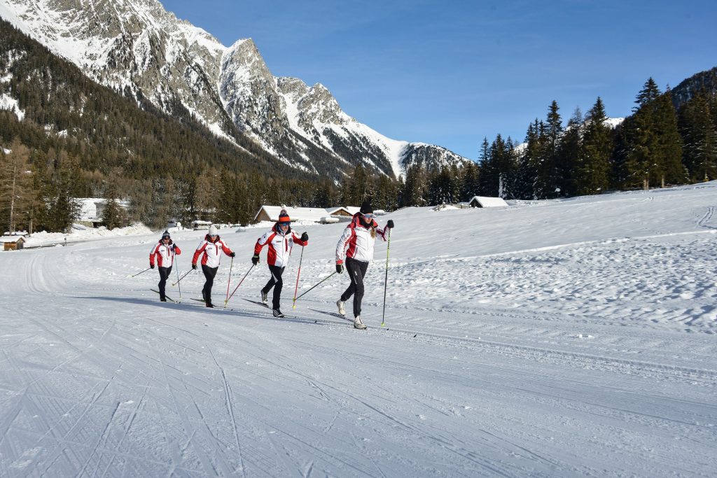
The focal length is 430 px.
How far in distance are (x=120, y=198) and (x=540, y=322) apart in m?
83.2

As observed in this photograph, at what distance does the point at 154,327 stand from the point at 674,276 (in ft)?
37.4

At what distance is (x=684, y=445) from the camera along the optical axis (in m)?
2.88

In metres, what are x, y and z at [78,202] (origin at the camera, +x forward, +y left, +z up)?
(72.69, 47.30, 6.14)

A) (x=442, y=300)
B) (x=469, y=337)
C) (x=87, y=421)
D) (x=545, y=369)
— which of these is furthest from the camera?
(x=442, y=300)

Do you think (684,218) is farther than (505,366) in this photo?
Yes

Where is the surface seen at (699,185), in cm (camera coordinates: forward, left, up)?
(3884, -3077, 486)

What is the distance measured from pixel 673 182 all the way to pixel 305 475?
58142mm

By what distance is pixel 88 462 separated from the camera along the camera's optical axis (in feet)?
9.18

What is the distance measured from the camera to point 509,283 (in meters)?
11.9

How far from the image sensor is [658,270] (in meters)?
10.9

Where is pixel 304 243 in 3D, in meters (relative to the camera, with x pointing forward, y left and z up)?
(9.28, 1.15, -0.11)

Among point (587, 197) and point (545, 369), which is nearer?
point (545, 369)

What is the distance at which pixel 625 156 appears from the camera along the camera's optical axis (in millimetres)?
48969

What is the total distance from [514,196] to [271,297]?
66531 mm

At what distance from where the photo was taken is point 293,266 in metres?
20.4

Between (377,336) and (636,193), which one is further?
(636,193)

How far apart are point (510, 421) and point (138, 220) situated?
81.9 meters

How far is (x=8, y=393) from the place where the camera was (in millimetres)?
4047

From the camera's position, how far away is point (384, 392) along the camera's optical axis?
13.3ft

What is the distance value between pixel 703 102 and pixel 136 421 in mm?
66894

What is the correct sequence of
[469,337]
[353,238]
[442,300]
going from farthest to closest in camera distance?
[442,300] > [353,238] > [469,337]

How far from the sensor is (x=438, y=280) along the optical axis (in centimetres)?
1347
